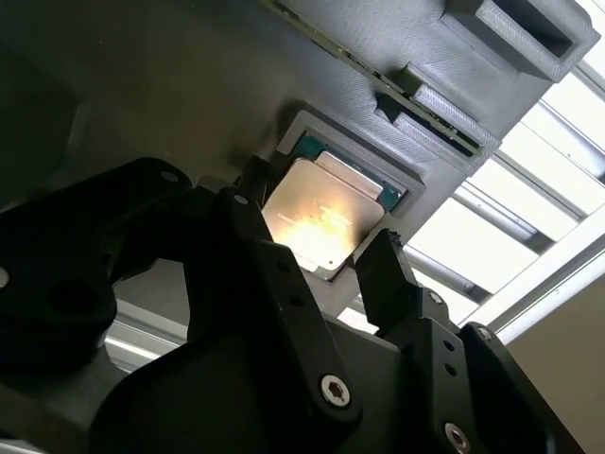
Estimate how far from the lens the point at column 311, row 25 is. (in centimeters)
Answer: The point at column 311, row 25 sits about 12.4 cm away.
How far does the point at column 313, row 101 sit from the point at column 458, row 176 (centimeters)?
Answer: About 6.6 cm, straight-line.
depth of the point at column 495, row 117
(in centimeters)
Answer: Looks like 13.9 cm.
Of the point at column 313, row 101 and the point at column 302, row 278, which one is farther from the camera?
Answer: It would be the point at column 313, row 101.
